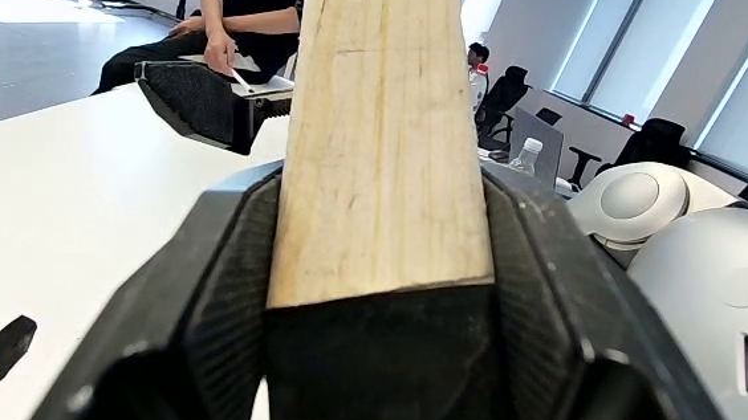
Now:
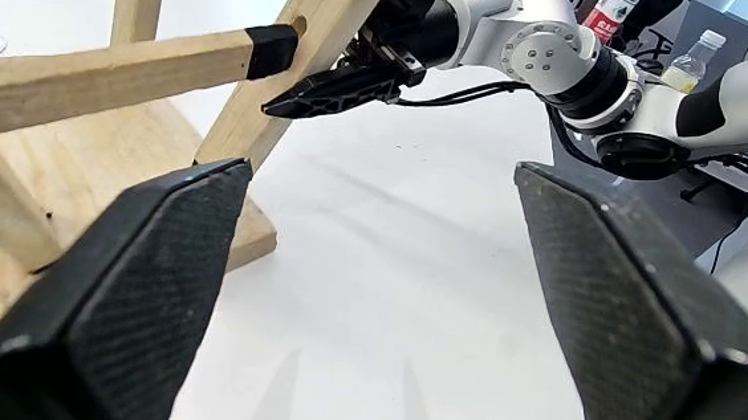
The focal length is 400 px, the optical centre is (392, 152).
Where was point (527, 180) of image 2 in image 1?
on the gripper
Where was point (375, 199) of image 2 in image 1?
hidden
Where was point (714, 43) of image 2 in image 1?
[535, 148]
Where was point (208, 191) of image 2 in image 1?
on the gripper
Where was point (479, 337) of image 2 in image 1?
out of view
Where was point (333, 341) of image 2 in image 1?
out of view
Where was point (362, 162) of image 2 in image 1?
hidden
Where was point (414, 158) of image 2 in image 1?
hidden
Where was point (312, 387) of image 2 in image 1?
out of view
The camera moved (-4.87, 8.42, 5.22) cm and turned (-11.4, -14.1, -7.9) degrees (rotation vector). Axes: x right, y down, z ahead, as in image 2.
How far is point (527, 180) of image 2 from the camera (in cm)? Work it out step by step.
In image 1: it moves with the camera, so can't triangulate
Depth by eye ≈ 9.6 cm
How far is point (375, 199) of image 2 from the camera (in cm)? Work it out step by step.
In image 1: hidden, so can't triangulate
Depth by eye ≈ 36.0 cm
